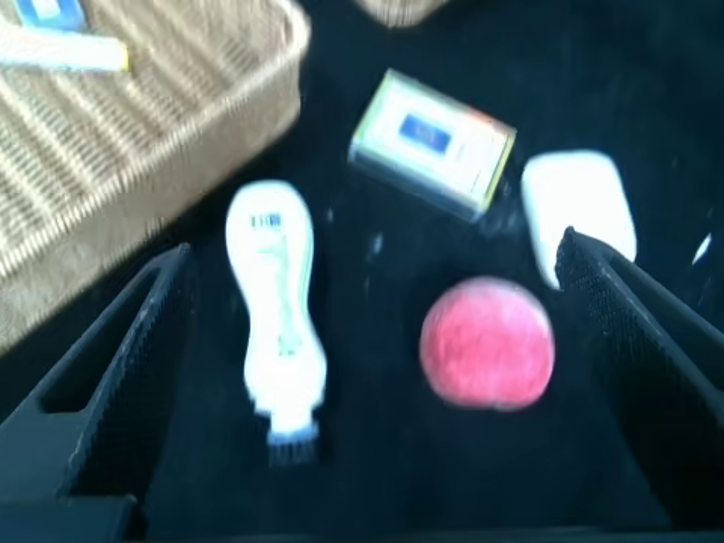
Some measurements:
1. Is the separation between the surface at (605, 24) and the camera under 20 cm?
no
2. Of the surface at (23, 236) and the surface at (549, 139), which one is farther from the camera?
surface at (549, 139)
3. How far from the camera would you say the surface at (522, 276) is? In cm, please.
32.3
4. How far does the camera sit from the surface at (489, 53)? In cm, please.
37.5
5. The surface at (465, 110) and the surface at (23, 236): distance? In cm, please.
28.6
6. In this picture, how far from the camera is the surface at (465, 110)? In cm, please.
33.4
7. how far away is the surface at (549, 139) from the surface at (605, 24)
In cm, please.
13.0
